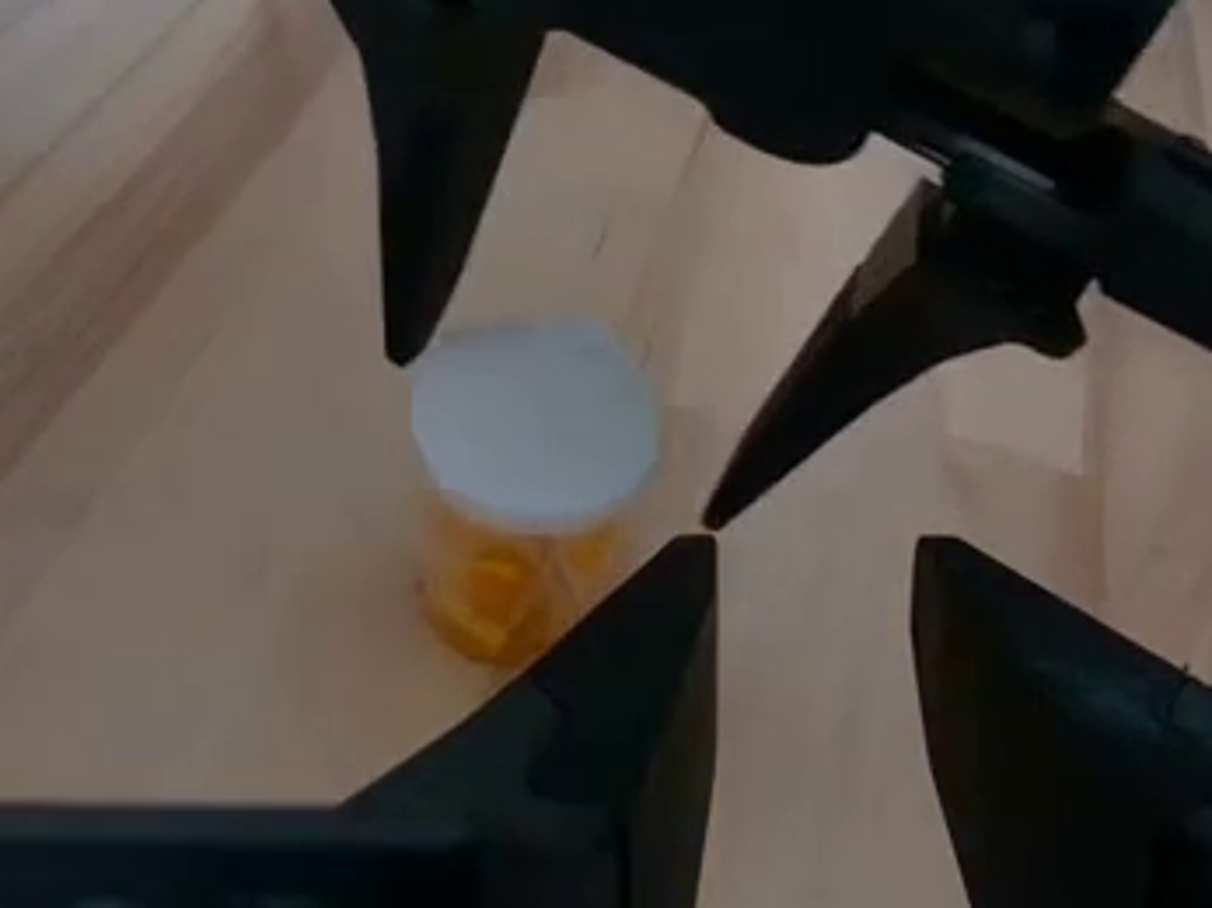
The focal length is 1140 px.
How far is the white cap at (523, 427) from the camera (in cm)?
20.0
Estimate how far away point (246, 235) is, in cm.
29.7
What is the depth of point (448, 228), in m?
0.198
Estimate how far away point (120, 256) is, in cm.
28.4
